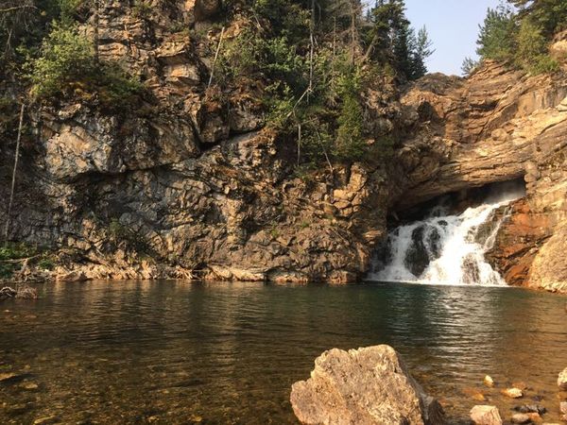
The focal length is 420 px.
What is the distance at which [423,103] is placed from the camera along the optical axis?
54.1 metres

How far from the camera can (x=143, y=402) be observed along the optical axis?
8383 mm

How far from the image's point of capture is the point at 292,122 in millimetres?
45531

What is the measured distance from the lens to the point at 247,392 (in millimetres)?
9211

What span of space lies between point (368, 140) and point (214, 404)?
132ft

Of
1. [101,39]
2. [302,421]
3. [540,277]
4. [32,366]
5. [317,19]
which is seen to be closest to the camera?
[302,421]

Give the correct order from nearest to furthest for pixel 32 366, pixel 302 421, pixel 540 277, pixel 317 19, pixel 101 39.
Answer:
1. pixel 302 421
2. pixel 32 366
3. pixel 540 277
4. pixel 101 39
5. pixel 317 19

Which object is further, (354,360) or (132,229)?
(132,229)

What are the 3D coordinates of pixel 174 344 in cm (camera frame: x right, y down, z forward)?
(-339, 409, 1316)

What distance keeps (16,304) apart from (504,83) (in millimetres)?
56472

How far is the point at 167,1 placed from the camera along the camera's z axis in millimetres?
49312

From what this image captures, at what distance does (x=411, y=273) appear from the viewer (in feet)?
151

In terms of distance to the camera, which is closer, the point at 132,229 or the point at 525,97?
the point at 132,229

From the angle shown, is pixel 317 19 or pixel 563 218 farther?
pixel 317 19

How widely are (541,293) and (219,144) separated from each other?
31096 millimetres

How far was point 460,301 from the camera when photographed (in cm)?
2648

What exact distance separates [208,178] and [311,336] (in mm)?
27715

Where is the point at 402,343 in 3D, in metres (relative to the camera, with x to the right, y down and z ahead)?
(4.03, 4.45, 14.41)

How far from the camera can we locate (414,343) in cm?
1452

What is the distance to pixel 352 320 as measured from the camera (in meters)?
18.7

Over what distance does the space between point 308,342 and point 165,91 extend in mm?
35525

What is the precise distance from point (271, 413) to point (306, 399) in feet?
2.59

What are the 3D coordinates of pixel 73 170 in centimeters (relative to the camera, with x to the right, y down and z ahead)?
(-1836, -367, 3703)
